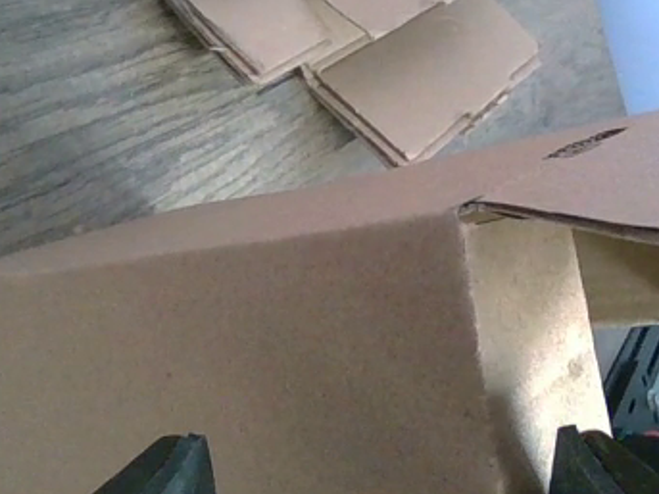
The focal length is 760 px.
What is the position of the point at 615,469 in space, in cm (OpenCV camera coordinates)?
(3.0, 2.3, 7.8)

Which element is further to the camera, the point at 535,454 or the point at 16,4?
the point at 16,4

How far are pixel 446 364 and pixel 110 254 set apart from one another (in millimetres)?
78

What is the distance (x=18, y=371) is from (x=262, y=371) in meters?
0.08

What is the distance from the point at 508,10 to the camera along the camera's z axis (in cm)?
49.8

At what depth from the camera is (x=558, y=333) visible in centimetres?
10.8

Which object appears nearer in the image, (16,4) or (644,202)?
(644,202)

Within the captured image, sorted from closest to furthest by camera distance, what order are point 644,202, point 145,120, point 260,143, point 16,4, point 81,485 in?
point 644,202 → point 81,485 → point 16,4 → point 145,120 → point 260,143

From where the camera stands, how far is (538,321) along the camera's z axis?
0.10 m

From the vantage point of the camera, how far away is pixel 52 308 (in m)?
0.15

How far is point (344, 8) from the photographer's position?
0.31 metres

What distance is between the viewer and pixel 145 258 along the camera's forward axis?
129 millimetres

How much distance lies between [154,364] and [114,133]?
15.3 centimetres

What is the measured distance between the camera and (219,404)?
0.12 meters

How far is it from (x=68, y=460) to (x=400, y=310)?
3.82 inches

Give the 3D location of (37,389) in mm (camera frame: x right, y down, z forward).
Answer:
(-60, 29, 160)

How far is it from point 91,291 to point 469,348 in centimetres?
8.0

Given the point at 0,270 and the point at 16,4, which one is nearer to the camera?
the point at 0,270

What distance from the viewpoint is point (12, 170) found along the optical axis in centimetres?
23.7

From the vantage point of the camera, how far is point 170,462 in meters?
0.09

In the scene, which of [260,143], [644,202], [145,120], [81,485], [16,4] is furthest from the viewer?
[260,143]

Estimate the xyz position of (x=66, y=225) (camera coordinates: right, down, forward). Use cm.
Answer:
(-8.5, -0.7, 24.8)

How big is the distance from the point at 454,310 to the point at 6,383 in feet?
0.39
